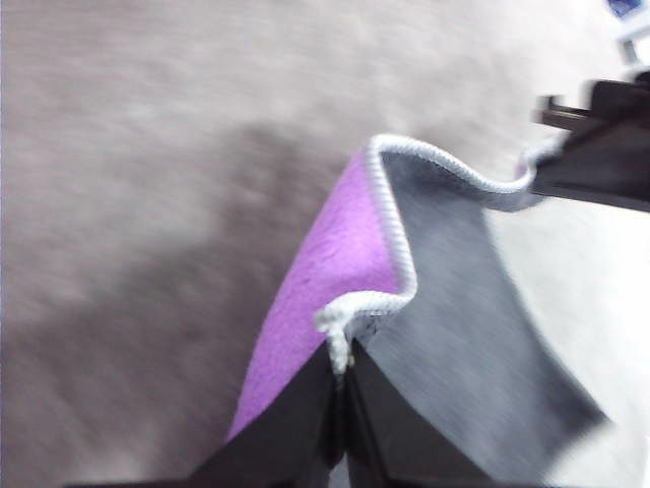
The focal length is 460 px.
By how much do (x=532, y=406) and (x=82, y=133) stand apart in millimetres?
264

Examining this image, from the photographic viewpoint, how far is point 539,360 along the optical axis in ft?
0.946

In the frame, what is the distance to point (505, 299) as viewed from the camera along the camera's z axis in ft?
0.917

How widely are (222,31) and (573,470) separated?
33.6 cm

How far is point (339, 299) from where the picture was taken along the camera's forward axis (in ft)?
0.376

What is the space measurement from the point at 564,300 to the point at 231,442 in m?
0.335

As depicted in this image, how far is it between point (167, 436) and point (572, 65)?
20.34 inches

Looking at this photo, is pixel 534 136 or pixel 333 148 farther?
pixel 534 136

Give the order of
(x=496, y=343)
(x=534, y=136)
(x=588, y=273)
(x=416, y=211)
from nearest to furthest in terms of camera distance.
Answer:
(x=416, y=211), (x=496, y=343), (x=534, y=136), (x=588, y=273)

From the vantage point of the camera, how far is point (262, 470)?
69 millimetres

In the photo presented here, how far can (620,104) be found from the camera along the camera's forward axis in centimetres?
20.6

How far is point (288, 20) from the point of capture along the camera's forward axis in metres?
0.203

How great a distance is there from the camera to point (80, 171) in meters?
0.133

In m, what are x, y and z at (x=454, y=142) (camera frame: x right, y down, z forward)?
(0.071, -0.061, 0.282)

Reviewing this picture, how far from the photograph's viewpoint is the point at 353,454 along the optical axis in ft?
0.310

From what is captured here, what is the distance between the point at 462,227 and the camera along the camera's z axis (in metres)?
0.259

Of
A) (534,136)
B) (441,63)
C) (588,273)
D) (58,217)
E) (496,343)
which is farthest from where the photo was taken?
(588,273)

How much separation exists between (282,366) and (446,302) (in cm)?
13.2

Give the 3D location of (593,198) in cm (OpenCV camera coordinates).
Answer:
(12.2, -2.1, 22.2)

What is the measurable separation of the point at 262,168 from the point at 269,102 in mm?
30

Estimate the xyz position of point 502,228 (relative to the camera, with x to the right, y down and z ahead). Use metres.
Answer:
(0.109, -0.010, 0.307)

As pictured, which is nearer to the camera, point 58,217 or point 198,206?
point 58,217

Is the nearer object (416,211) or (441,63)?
(416,211)
